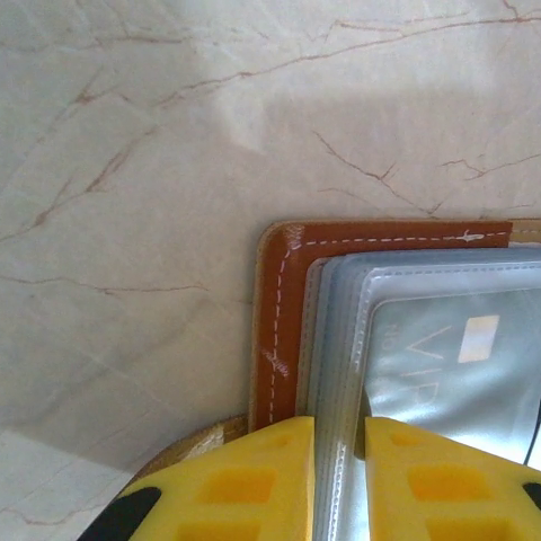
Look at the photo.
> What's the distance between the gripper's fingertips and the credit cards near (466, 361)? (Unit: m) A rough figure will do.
Approximately 0.03 meters.
